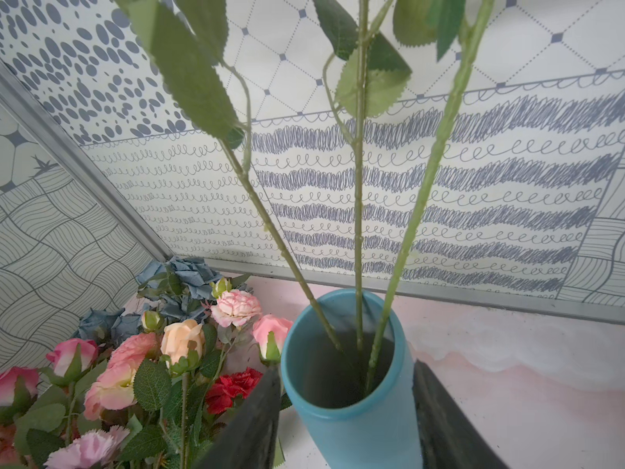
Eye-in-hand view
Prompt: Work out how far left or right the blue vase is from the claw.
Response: 10 mm right

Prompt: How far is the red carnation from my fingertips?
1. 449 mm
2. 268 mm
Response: 2

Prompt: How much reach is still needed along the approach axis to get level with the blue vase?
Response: 14 mm

